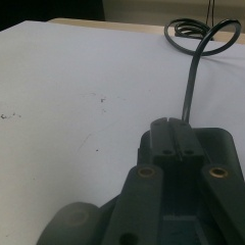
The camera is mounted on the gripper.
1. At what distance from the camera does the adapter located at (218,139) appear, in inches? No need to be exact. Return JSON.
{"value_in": 4}
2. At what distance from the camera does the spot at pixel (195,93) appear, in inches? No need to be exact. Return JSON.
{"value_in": 11}
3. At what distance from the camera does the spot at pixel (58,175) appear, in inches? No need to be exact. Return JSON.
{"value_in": 8}
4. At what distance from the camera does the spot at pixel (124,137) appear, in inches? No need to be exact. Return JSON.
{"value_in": 9}
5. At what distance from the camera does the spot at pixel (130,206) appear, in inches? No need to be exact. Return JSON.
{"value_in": 2}
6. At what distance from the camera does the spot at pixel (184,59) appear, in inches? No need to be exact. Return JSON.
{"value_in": 13}
